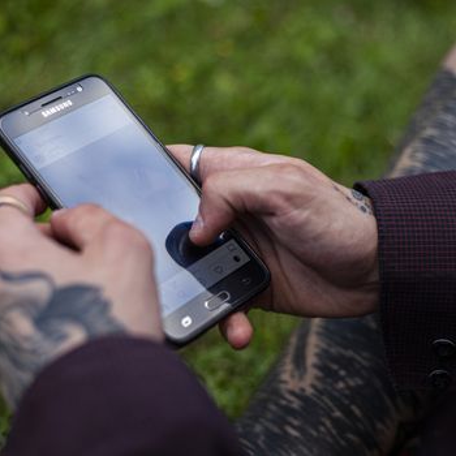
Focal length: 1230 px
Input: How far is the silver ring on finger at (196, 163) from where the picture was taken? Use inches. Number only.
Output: 26.0
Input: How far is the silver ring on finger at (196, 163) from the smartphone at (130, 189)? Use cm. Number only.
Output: 4.0
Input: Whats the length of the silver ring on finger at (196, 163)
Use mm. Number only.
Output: 21
